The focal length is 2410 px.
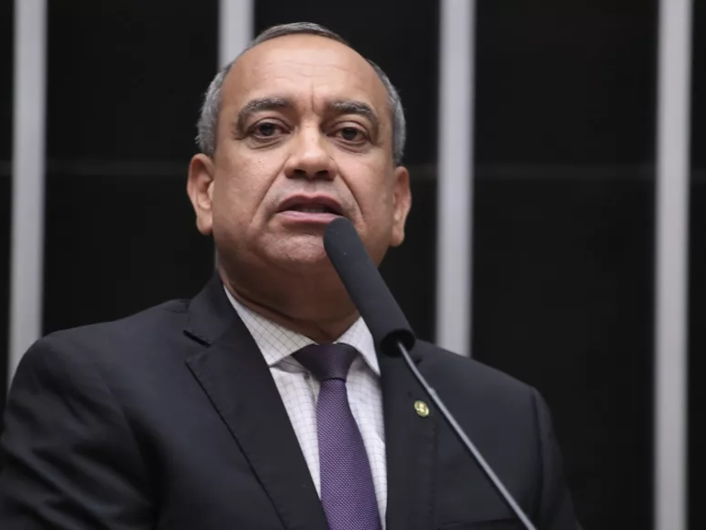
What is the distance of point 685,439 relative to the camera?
371 inches

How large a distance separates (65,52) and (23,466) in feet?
19.8

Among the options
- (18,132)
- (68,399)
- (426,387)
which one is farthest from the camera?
(18,132)

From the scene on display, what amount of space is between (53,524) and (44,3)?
20.2ft

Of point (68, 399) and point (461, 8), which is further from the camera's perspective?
point (461, 8)

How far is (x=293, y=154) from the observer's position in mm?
3871

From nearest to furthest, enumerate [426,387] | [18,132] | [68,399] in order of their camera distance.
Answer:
[426,387] → [68,399] → [18,132]

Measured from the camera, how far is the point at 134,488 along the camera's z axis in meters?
3.39

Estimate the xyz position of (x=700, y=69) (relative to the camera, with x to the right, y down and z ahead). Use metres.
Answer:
(1.37, -0.77, 9.56)

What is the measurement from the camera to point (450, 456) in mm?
3912

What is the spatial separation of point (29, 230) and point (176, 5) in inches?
43.0

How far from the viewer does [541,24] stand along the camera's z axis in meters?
9.58

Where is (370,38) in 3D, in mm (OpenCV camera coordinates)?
(71, -893, 9508)

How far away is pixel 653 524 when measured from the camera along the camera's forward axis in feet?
31.0

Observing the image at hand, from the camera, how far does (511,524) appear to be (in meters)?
3.82

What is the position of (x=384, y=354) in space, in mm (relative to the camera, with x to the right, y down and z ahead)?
(36, 103, 2772)

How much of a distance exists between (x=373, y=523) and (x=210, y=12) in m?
6.00

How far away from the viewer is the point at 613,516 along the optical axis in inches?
375

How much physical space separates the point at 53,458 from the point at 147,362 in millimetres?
427

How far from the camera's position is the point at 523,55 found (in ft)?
31.3

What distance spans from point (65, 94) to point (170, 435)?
5.95 metres
